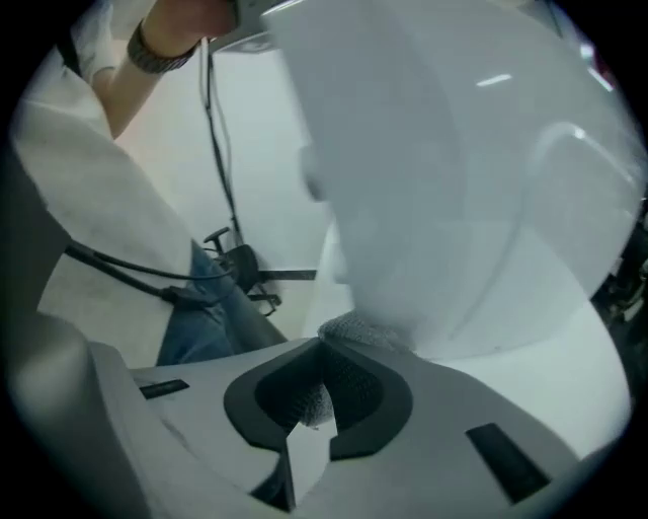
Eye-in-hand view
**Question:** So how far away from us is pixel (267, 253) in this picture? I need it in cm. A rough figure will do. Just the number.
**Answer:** 165

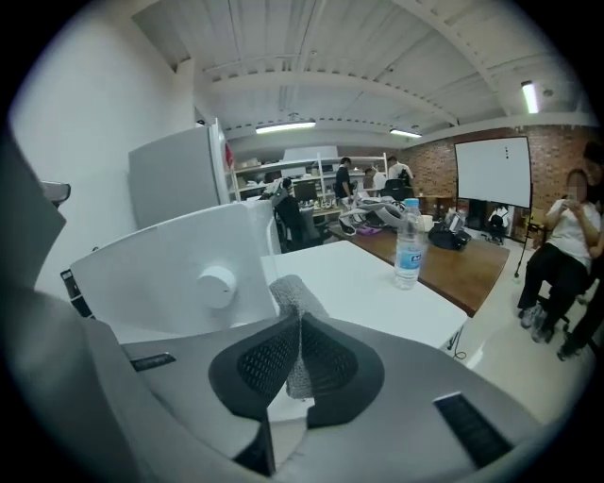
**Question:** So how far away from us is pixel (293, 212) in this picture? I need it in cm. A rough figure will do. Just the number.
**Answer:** 205

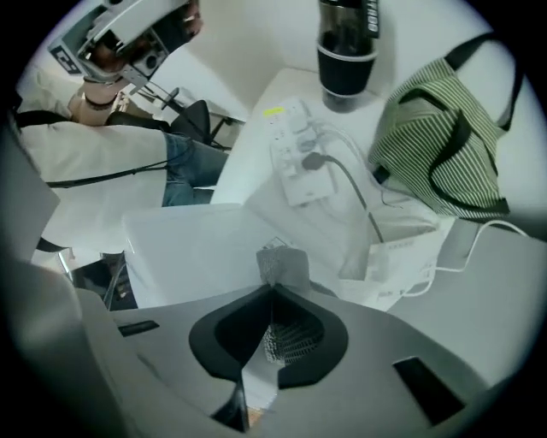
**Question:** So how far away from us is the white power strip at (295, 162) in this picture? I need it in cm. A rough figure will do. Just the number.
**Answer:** 23

